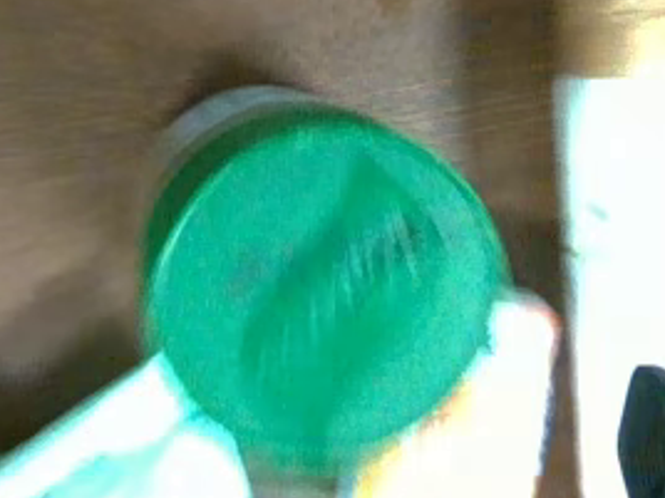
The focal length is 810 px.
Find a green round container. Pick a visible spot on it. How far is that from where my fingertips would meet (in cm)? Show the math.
Where the fingertips would meet: pixel (286, 415), depth: about 9.5 cm
Green round container: pixel (323, 249), depth: about 14.1 cm
Forward = object depth - fingertip depth = 14.1 - 9.5 = 4.6 cm
Right of the fingertips: about 0.6 cm
Down from the fingertips: about -1.3 cm
Distance = sqrt(forward^2 + right^2 + down^2) = sqrt(4.6^2 + 0.6^2 + (-1.3)^2) = 4.8 cm
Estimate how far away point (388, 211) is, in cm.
14.3
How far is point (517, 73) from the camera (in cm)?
23.7
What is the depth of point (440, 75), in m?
0.232
